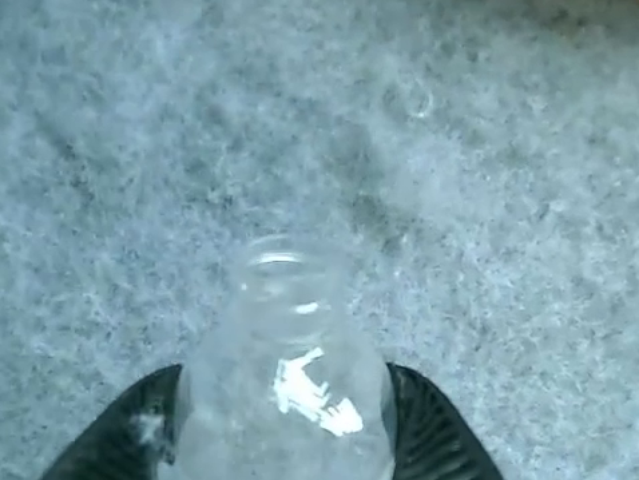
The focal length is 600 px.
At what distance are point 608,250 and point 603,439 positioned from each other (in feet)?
0.173

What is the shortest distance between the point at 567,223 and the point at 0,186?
0.480 ft

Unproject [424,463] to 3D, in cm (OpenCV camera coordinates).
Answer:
(1.7, 3.5, 9.4)

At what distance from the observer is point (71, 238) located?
0.148 metres

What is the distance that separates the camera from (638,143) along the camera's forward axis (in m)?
0.169

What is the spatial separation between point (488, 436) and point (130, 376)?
9.7cm

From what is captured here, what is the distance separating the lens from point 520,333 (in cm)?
16.5

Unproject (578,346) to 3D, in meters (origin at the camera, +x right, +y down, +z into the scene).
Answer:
(0.071, 0.030, 0.167)

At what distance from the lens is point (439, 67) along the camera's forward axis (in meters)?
0.161

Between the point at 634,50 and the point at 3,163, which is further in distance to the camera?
the point at 634,50

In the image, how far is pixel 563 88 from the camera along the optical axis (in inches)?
6.52

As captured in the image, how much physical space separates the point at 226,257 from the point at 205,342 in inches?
0.89

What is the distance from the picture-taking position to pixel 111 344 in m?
0.150

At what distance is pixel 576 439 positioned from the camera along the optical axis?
16.8 centimetres

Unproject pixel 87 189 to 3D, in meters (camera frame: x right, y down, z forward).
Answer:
(-0.057, -0.013, 0.149)

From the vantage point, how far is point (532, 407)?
166 millimetres

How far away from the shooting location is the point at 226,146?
0.503 feet

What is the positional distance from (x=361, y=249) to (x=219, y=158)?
4.3 cm
